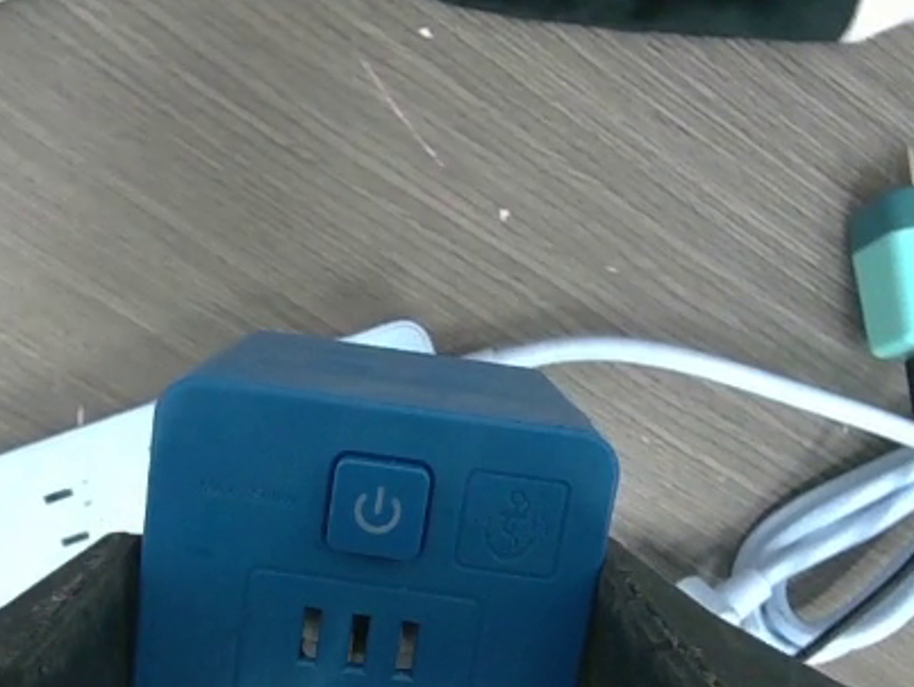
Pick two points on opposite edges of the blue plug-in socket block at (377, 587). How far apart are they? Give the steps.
Actual span ~ 5.7 cm
Opposite edges: (142, 553), (587, 619)
Apparent span = sqrt((587 - 142)**2 + (619 - 553)**2) = 450 px
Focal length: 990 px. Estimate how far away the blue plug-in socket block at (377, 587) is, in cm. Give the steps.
Depth = focal length * actual span / apparent span = 990 * 5.7 / 450 = 12.5 cm
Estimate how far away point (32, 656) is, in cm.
10.0
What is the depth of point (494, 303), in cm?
29.3
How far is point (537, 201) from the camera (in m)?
0.290
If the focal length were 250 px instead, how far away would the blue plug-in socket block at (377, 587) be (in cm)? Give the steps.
Depth = focal length * actual span / apparent span = 250 * 5.7 / 450 = 3.2 cm
